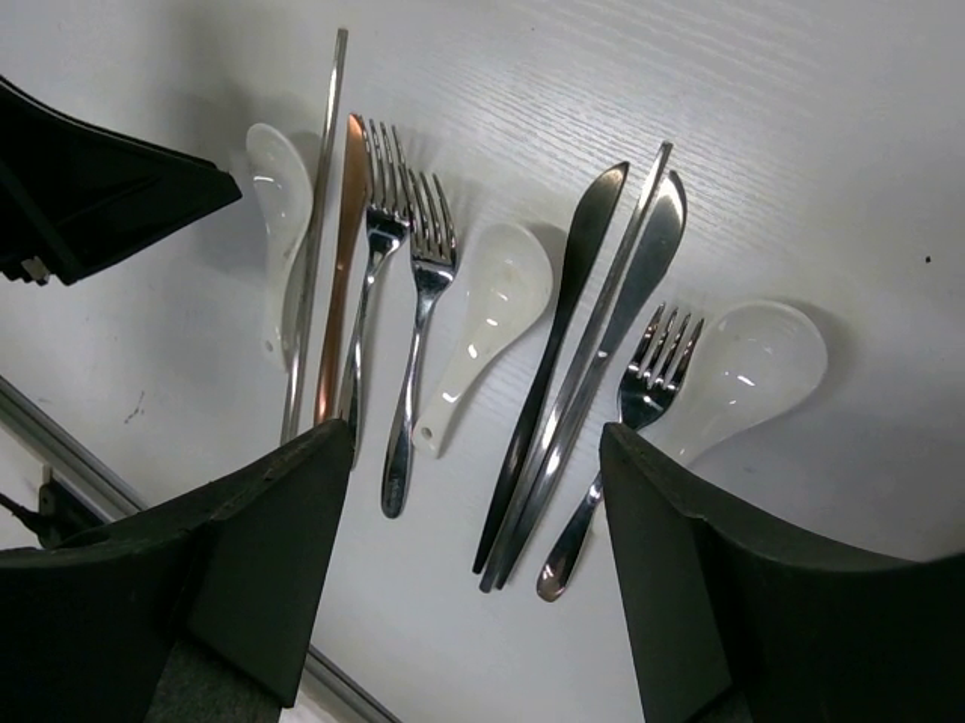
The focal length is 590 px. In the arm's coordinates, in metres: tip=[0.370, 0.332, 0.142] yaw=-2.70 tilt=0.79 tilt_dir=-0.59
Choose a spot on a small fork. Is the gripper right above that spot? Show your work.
Small fork: at (649, 387)
Going straight down, the gripper lands at: (612, 350)
Error right in the image ≈ 0.016 m
Error up in the image ≈ -0.015 m
Image right, in the arm's axes = (cos(yaw), sin(yaw)) = (cos(-2.70), sin(-2.70)) = (-0.904, -0.427)
Image up, in the arm's axes = (-sin(yaw), cos(yaw)) = (0.427, -0.904)
Move = error right * image right + error up * image up = 0.016 * (-0.904, -0.427) + (-0.015) * (0.427, -0.904) = (-0.021, 0.007) m
Goal = tip + move = (0.370, 0.332) + (-0.021, 0.007) = (0.349, 0.339) m
Length of the move = sqrt((-0.021)^2 + 0.007^2) = 0.022 m
Lined up (within 0.02 m)? 0.022 >= 0.02, so no
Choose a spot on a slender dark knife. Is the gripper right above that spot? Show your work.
Slender dark knife: at (597, 204)
Going straight down, the gripper lands at: (612, 350)
Error right in the image ≈ -0.008 m
Error up in the image ≈ 0.060 m
Image right, in the arm's axes = (cos(yaw), sin(yaw)) = (cos(-2.70), sin(-2.70)) = (-0.904, -0.427)
Image up, in the arm's axes = (-sin(yaw), cos(yaw)) = (0.427, -0.904)
Move = error right * image right + error up * image up = -0.008 * (-0.904, -0.427) + 0.060 * (0.427, -0.904) = (0.033, -0.051) m
Goal = tip + move = (0.370, 0.332) + (0.033, -0.051) = (0.403, 0.281) m
Length of the move = sqrt(0.033^2 + (-0.051)^2) = 0.061 m
Lined up (within 0.02 m)? 0.061 >= 0.02, so no
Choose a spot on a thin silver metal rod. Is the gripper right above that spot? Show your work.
Thin silver metal rod: at (312, 240)
Going straight down, the gripper lands at: (612, 350)
Error right in the image ≈ -0.163 m
Error up in the image ≈ 0.044 m
Image right, in the arm's axes = (cos(yaw), sin(yaw)) = (cos(-2.70), sin(-2.70)) = (-0.904, -0.427)
Image up, in the arm's axes = (-sin(yaw), cos(yaw)) = (0.427, -0.904)
Move = error right * image right + error up * image up = -0.163 * (-0.904, -0.427) + 0.044 * (0.427, -0.904) = (0.166, 0.030) m
Goal = tip + move = (0.370, 0.332) + (0.166, 0.030) = (0.536, 0.362) m
Length of the move = sqrt(0.166^2 + 0.030^2) = 0.169 m
Lined up (within 0.02 m)? 0.169 >= 0.02, so no
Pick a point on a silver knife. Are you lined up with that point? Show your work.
Silver knife: at (665, 226)
Going straight down, the gripper lands at: (612, 350)
Error right in the image ≈ 0.019 m
Error up in the image ≈ 0.051 m
Image right, in the arm's axes = (cos(yaw), sin(yaw)) = (cos(-2.70), sin(-2.70)) = (-0.904, -0.427)
Image up, in the arm's axes = (-sin(yaw), cos(yaw)) = (0.427, -0.904)
Move = error right * image right + error up * image up = 0.019 * (-0.904, -0.427) + 0.051 * (0.427, -0.904) = (0.005, -0.054) m
Goal = tip + move = (0.370, 0.332) + (0.005, -0.054) = (0.375, 0.278) m
Length of the move = sqrt(0.005^2 + (-0.054)^2) = 0.054 m
Lined up (within 0.02 m)? 0.054 >= 0.02, so no
